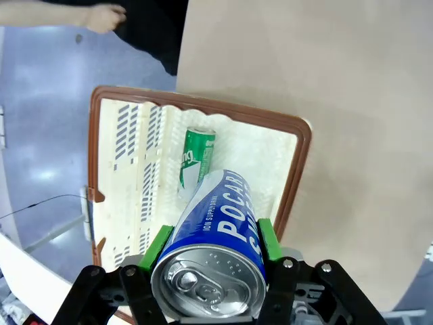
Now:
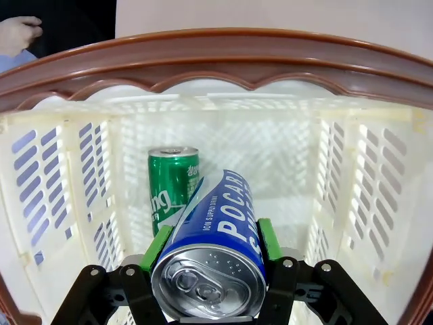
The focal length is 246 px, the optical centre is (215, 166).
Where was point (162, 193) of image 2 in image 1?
[189, 152]
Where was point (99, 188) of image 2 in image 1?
[154, 142]
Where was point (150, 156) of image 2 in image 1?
[187, 130]
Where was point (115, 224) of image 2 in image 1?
[158, 166]
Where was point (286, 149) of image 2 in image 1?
[270, 144]
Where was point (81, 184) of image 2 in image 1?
[146, 137]
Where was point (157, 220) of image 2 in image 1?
[183, 166]
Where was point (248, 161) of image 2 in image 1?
[245, 146]
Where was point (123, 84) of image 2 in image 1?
[174, 106]
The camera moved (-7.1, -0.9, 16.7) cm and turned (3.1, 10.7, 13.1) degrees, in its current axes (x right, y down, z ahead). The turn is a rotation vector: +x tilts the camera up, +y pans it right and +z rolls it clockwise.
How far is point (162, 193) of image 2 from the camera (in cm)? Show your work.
Same point in image 1: (189, 152)
Lens distortion: small
Corrected for the turn = (189, 152) rotated by (-3.1, -10.7, -13.1) degrees = (140, 177)
Parallax in x = 140 - 162 = -22 px
Pixels from centre = 140 - 215 = -75 px
Depth = (focal length × move right - pixels from centre × move ahead) / parallax = (246 × (-7.1) - (-75) × 16.7) / (-22) = (-1746.6 - (-1252.5)) / (-22) = -494.1 / (-22) = 22.5 cm
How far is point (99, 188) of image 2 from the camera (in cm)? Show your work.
Same point in image 1: (154, 142)
Lens distortion: too large to triangulate
Estimated depth ≈ 24.1 cm
